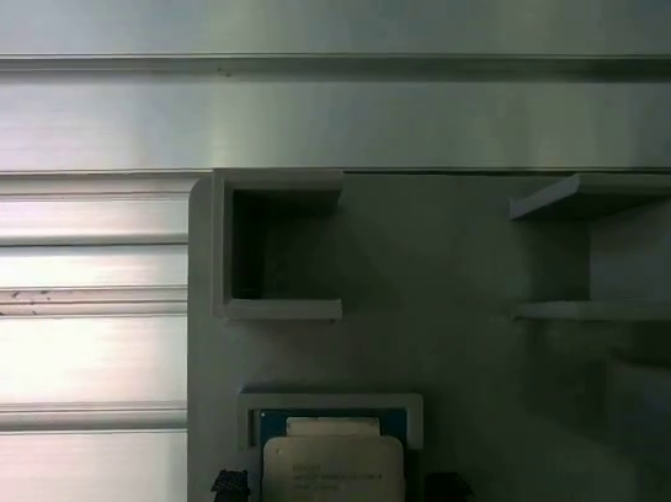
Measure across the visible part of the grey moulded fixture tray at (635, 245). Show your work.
Physical size ≈ 3.9 cm
Edge pixels: (606, 174), (606, 320)
Size in pixels = 320 - 174 = 146 px
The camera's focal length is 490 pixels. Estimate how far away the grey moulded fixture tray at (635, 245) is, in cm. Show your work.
Depth = focal length × physical size / size in pixels = 490 × 3.9 / 146 = 13.1 cm
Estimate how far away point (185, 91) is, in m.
0.17
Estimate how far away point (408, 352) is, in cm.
16.3
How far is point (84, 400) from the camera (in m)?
0.17
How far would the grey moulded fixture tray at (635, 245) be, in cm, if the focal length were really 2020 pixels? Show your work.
Depth = focal length × physical size / size in pixels = 2020 × 3.9 / 146 = 54.0 cm
